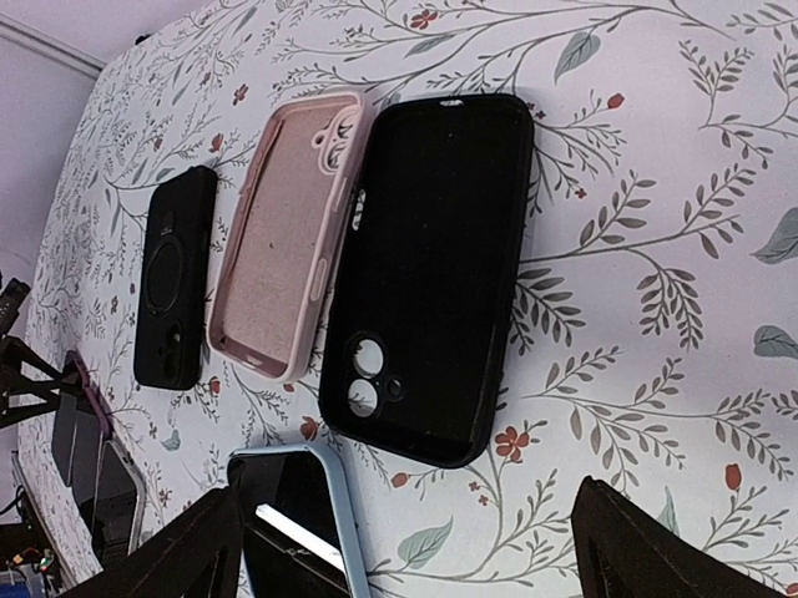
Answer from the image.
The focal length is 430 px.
To place the phone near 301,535 at the black case near 425,283, which direction across the image would it travel, left or right?
Answer:
right
With the gripper held still, would the pale blue case near 331,461 need to move right to line up with it? (Y/N)
Answer:
Y
Would a 0.03 m advance of the gripper leave its fingertips short of the spot where they're even with the pale blue case near 331,461? (Y/N)
Answer:
Y
Using the phone as the origin, is the black case near 425,283 up or down along the image's vertical axis?
Answer:
up
